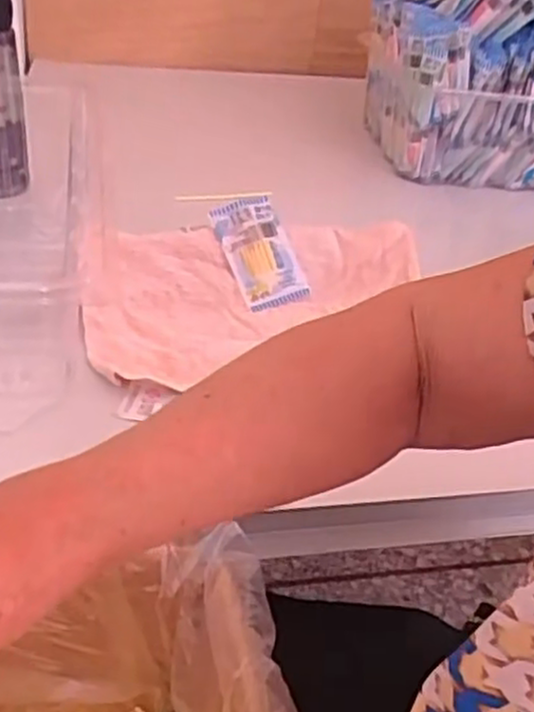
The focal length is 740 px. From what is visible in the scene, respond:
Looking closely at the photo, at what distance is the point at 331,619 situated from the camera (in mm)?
579

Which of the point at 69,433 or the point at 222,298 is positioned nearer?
the point at 69,433

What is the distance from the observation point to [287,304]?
26.75 inches

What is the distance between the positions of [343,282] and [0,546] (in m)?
0.51

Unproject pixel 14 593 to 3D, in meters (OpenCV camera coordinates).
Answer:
(-0.083, 0.078, 0.238)

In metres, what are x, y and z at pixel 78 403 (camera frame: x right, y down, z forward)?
(-0.135, 0.034, 0.526)

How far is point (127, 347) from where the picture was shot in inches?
23.65

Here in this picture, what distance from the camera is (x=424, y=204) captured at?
1.03 m

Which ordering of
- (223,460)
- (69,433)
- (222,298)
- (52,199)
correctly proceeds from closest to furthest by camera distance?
(223,460), (69,433), (222,298), (52,199)

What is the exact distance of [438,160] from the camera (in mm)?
998

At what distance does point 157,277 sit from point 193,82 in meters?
0.83

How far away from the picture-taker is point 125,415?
533mm

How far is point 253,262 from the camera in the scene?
0.69 m

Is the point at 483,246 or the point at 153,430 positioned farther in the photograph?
the point at 483,246

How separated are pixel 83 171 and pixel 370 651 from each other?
44.2cm

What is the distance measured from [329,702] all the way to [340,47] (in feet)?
4.11

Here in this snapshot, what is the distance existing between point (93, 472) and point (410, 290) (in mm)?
174

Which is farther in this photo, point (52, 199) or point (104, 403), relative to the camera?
point (52, 199)

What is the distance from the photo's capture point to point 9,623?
0.24 meters

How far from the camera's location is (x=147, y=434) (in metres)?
0.30

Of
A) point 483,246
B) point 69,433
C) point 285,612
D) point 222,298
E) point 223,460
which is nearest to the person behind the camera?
point 223,460

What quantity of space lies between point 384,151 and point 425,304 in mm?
797

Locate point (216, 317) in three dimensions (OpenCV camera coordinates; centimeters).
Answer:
(-4.4, -3.3, 64.8)
